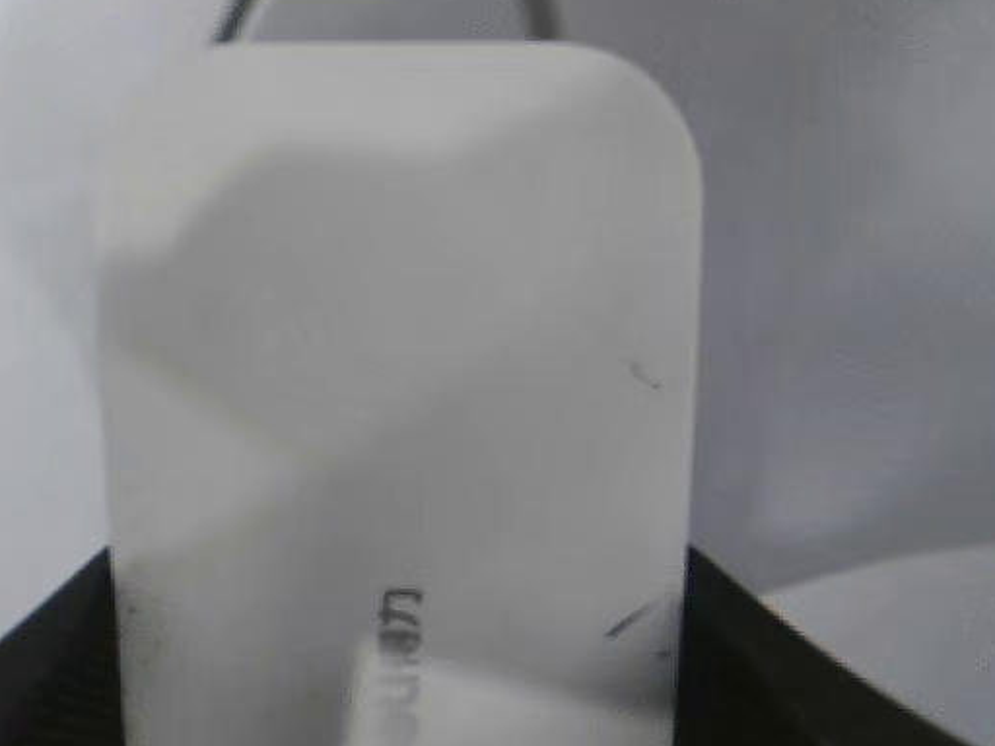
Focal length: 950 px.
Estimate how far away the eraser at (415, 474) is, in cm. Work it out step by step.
Physical size ≈ 5.9 cm
Opposite edges: (109, 474), (690, 474)
Size in pixels = 690 − 109 = 581 px
Depth = focal length × physical size / size in pixels = 950 × 5.9 / 581 = 9.6 cm
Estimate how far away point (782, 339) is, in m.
0.137
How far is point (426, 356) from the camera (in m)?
0.094
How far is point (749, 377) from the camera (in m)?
0.139
